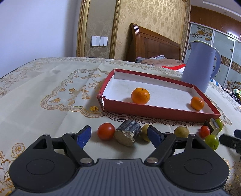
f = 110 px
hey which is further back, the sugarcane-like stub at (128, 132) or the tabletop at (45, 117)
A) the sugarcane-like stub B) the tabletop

B

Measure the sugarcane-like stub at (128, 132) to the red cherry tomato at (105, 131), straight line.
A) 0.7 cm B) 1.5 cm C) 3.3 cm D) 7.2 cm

C

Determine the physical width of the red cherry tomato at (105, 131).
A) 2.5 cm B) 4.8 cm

A

